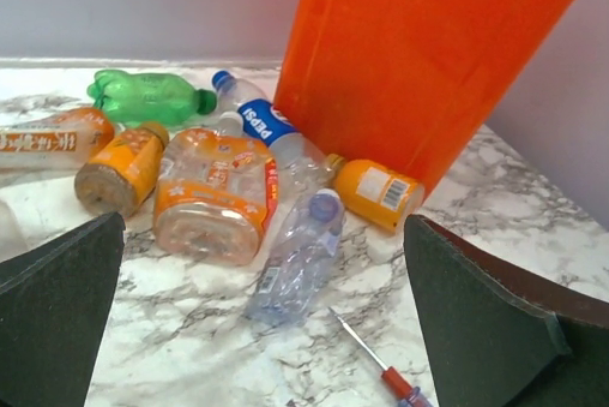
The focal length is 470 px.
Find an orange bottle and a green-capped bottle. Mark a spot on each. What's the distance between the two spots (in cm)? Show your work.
Orange bottle: at (374, 192), depth: about 52.1 cm
Green-capped bottle: at (132, 99), depth: about 53.0 cm
Offset across the image: about 29.1 cm
Depth offset = 53.0 - 52.1 = 0.9 cm
Distance = sqrt(offset across the image^2 + depth offset^2) = sqrt(29.1^2 + 0.9^2) = 29.1 cm
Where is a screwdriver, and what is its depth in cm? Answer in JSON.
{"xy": [415, 405], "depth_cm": 38.1}
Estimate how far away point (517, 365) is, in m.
0.08
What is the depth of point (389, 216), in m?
0.52
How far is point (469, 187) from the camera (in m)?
0.68
